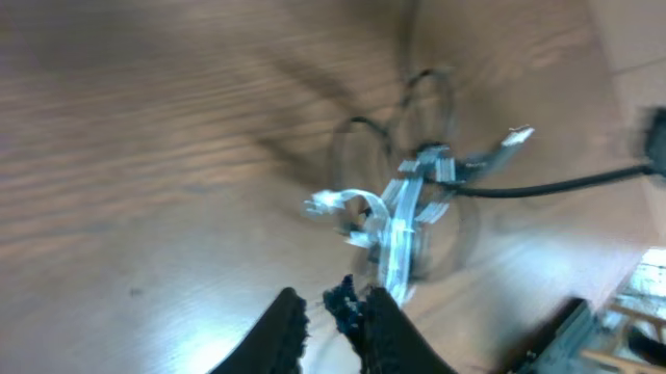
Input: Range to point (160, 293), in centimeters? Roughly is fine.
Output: About 29 centimeters.
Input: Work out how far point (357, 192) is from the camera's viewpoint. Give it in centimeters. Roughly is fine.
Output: Approximately 39 centimeters.
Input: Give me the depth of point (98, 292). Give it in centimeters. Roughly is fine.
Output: 27 centimeters or so.
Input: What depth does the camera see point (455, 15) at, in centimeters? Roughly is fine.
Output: I'd say 50 centimeters.
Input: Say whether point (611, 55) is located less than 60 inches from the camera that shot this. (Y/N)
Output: Y
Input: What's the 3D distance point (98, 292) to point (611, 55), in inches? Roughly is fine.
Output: 37 inches
